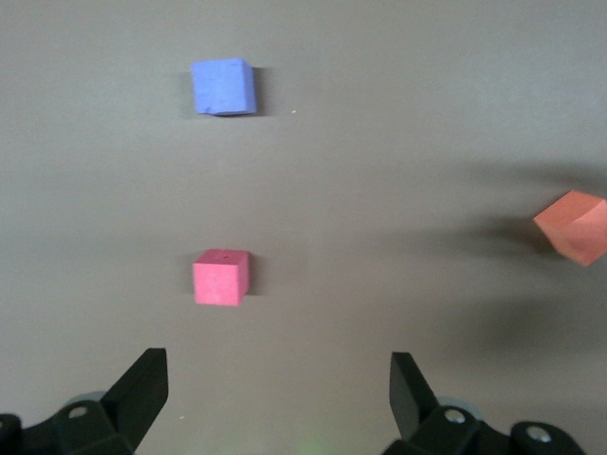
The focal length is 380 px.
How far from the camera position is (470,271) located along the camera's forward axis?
53.4 cm

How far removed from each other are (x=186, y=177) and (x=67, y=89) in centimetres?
19.8

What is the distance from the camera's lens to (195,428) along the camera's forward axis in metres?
0.64

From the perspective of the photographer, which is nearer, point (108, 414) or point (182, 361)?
point (108, 414)

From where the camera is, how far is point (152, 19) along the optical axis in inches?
19.01

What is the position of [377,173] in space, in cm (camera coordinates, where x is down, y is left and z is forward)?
(-7.3, -10.0, 51.0)

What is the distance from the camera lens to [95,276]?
0.58 m

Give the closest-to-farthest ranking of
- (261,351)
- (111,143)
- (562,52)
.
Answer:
(562,52) < (111,143) < (261,351)

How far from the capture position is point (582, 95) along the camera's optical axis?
18.33 inches

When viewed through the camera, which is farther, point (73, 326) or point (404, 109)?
point (73, 326)

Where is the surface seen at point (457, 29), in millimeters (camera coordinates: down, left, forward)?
(-241, -188, 459)

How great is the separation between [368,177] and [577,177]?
27.1 centimetres

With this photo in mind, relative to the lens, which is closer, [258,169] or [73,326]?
[258,169]

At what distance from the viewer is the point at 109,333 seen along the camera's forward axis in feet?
2.00

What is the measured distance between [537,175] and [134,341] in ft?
2.11

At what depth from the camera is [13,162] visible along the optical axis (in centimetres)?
54.7

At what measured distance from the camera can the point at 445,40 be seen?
462 mm

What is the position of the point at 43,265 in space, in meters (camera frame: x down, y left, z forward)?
(0.059, 0.406, 0.586)

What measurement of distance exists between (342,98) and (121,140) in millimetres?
310

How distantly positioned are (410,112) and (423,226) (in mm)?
153

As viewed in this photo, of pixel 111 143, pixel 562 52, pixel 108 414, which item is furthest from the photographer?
pixel 111 143

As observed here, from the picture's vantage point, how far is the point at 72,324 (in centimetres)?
60.9

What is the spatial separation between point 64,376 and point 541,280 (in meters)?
0.77
